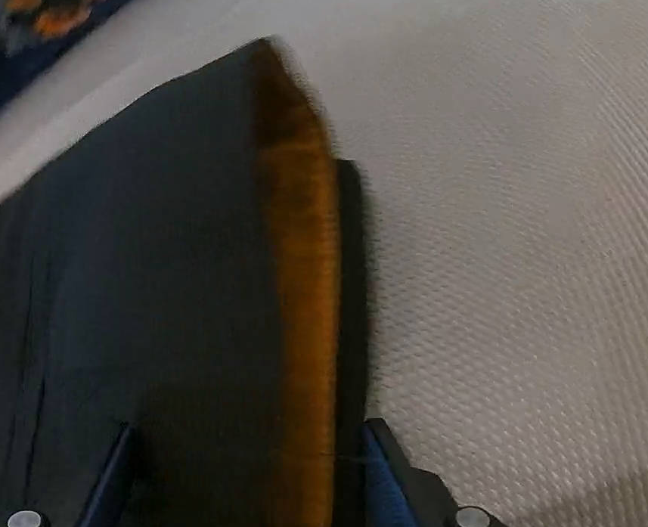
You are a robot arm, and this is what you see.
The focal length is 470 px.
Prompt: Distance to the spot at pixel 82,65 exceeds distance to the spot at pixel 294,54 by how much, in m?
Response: 0.153 meters.

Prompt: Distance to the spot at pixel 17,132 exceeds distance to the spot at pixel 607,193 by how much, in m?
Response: 0.246 meters.

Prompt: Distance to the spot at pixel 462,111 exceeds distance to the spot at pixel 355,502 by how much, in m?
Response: 0.064 meters.

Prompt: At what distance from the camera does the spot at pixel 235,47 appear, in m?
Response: 0.255 meters.

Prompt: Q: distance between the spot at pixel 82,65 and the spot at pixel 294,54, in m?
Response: 0.275 meters.

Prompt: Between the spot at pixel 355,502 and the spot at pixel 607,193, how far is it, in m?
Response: 0.118 meters.

